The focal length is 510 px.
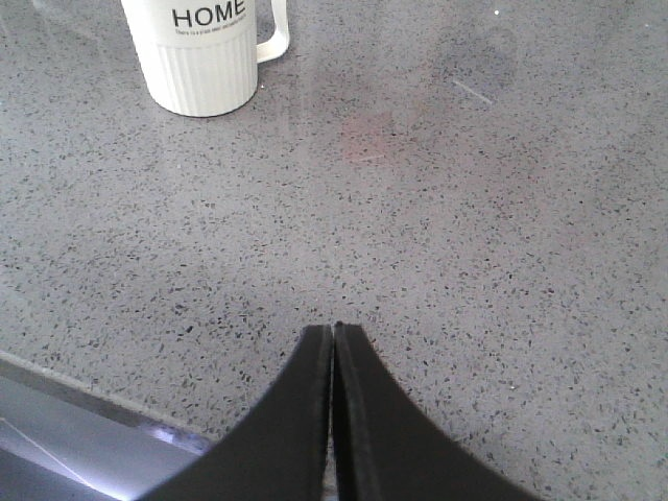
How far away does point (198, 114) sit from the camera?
0.346 metres

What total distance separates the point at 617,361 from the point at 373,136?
0.196 m

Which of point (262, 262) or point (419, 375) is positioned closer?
point (419, 375)

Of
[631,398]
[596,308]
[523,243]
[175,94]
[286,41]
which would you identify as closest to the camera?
[631,398]

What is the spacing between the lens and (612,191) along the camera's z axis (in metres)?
0.329

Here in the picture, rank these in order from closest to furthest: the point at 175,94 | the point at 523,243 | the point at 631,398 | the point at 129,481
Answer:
1. the point at 129,481
2. the point at 631,398
3. the point at 523,243
4. the point at 175,94

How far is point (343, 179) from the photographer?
323 mm

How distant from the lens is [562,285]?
28.2 cm

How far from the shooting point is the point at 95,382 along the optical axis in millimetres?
237

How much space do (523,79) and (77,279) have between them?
0.339m

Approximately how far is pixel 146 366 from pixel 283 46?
25.1cm

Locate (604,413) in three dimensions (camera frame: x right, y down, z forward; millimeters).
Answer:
(126, 81, 239)

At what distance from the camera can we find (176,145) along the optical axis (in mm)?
332

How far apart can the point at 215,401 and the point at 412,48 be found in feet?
1.028

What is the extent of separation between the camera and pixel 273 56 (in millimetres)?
378

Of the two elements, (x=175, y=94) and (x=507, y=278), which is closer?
(x=507, y=278)

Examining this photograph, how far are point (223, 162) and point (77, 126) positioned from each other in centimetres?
9.9

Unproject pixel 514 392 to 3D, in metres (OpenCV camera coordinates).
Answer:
(0.086, 0.072, 0.242)

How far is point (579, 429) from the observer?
23.4cm

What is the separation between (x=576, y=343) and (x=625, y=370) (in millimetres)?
24

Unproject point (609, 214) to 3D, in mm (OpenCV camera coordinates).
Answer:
(170, -15, 317)

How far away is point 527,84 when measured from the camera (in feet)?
1.296
